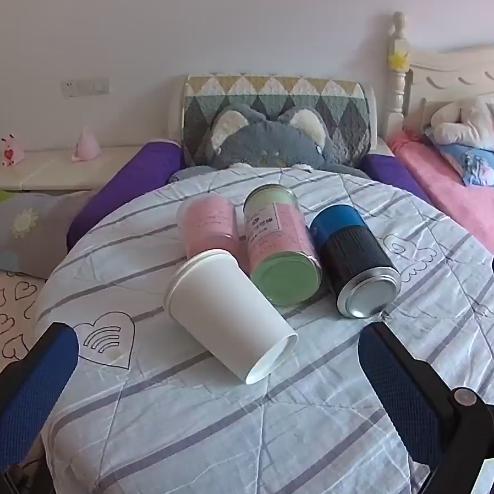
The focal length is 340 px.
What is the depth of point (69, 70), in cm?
129.6
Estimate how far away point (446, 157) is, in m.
0.952
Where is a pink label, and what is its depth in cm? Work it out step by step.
Pixel: (276, 229)
Endpoints: (247, 238), (307, 232)
Size in pixels = sqrt((307 - 247)**2 + (238 - 232)**2) = 60 px
True size ~ 5.7 cm
Distance from the camera = focal length * true size / size in pixels = 340 * 5.7 / 60 = 32.3 cm
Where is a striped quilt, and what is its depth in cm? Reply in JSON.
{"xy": [185, 470], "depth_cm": 17.7}
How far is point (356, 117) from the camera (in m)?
1.047
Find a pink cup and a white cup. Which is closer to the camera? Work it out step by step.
Pink cup: pixel (206, 219), depth ~ 34.2 cm
White cup: pixel (212, 298), depth ~ 24.0 cm
Comparison: 24.0 < 34.2
Answer: white cup
